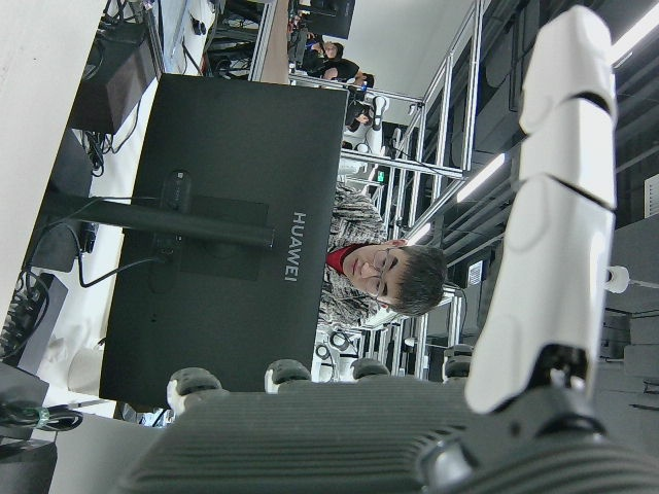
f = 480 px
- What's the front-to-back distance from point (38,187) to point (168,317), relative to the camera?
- 190 mm
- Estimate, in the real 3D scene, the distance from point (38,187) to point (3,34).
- 162 mm
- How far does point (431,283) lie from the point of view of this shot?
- 1072 mm
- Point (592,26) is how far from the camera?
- 114 mm
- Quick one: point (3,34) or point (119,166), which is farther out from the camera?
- Point (119,166)
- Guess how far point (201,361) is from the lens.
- 709 mm
